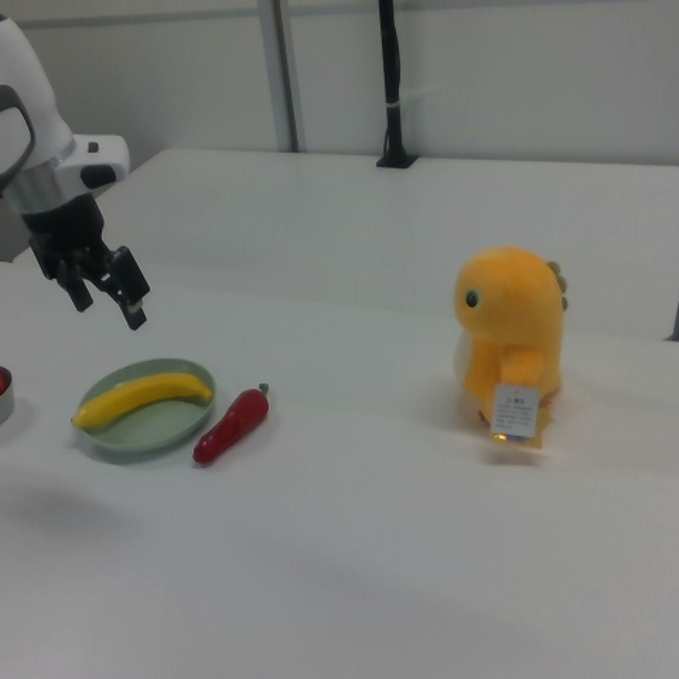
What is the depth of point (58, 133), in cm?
82.0
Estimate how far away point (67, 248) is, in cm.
87.6
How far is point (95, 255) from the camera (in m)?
0.892
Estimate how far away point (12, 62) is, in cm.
76.0
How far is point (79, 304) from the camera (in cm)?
99.8
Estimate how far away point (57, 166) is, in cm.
82.2
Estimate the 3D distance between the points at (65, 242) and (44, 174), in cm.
8.0
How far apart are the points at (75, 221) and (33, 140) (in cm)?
10.9
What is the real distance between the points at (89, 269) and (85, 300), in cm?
10.2
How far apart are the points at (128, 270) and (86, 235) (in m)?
0.055
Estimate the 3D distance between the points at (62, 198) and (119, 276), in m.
0.097
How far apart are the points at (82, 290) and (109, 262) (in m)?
0.135
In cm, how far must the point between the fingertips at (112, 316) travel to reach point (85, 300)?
4.5
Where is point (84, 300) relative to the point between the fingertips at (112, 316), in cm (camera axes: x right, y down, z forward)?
-3.7, -1.9, 1.9
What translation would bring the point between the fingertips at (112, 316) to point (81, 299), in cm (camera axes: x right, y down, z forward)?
-3.9, -2.0, 1.6
